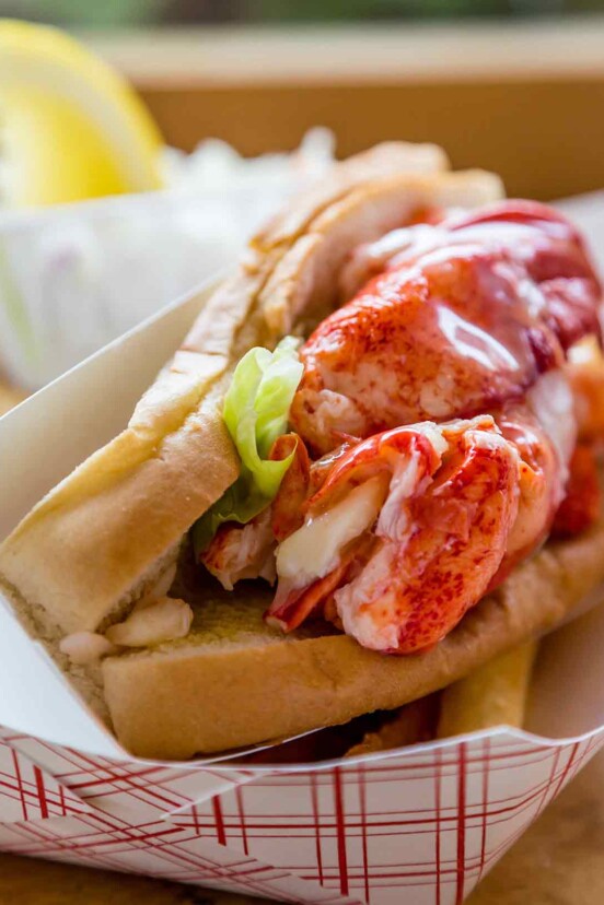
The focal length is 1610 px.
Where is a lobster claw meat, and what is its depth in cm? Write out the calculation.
Location: (404, 533)
Edge pixels: (286, 627), (507, 442)
Span in pixels = sqrt((507 - 286)^2 + (627 - 442)^2) = 288 px
Physical span ≈ 5.5 cm
Distance from the camera = focal length * physical span / span in pixels = 1610 * 5.5 / 288 = 30.7 cm
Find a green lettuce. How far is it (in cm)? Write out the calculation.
Location: (254, 435)
Edge pixels: (197, 555), (287, 337)
Span in pixels = sqrt((287 - 197)^2 + (555 - 337)^2) = 236 px
Physical span ≈ 4.7 cm
Distance from the camera = focal length * physical span / span in pixels = 1610 * 4.7 / 236 = 32.1 cm
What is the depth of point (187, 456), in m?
0.308
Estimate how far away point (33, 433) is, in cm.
32.4
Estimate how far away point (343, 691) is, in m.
0.311
